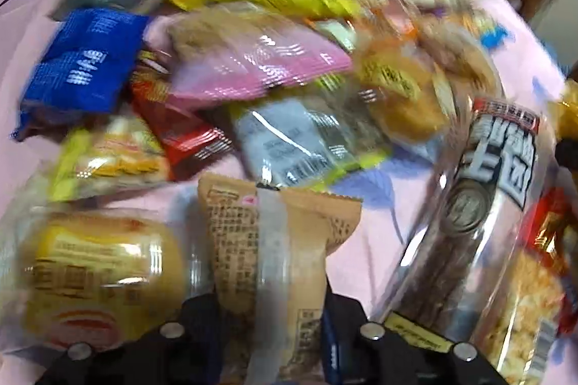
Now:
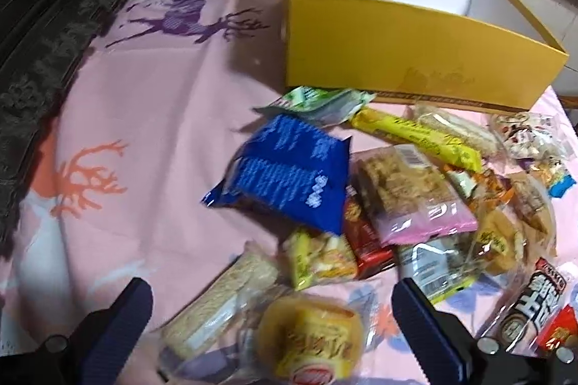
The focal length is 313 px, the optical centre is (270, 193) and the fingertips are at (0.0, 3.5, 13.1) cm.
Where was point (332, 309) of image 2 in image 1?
[103, 219]
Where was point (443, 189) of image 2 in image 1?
[284, 26]
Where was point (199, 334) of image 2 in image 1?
out of view
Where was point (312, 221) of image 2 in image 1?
[76, 102]
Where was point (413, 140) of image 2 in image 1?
out of view
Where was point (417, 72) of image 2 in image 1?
out of view
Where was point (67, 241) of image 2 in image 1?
out of view
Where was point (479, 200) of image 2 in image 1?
[361, 44]
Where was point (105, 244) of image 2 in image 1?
out of view
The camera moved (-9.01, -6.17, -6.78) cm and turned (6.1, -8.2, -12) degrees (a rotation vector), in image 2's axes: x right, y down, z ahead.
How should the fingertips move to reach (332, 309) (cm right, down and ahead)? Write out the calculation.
Same point in image 1: (103, 219)
Lens distortion: too large to triangulate
Depth by eye: about 18.2 cm
Right of the camera: about 3.9 cm
Down from the camera: about 7.2 cm
Offset = (right, down, depth) - fingertips = (3.9, 7.2, 18.2) - (0.0, 3.5, 13.1) = (3.9, 3.7, 5.1) cm
Between the fingers? no
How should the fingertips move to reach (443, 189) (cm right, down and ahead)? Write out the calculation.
Same point in image 1: (284, 26)
Lens distortion: too large to triangulate
Depth by eye: about 21.3 cm
Right of the camera: about 13.2 cm
Down from the camera: about -0.3 cm
Offset = (right, down, depth) - fingertips = (13.2, -0.3, 21.3) - (0.0, 3.5, 13.1) = (13.2, -3.8, 8.2) cm
Between the fingers? no
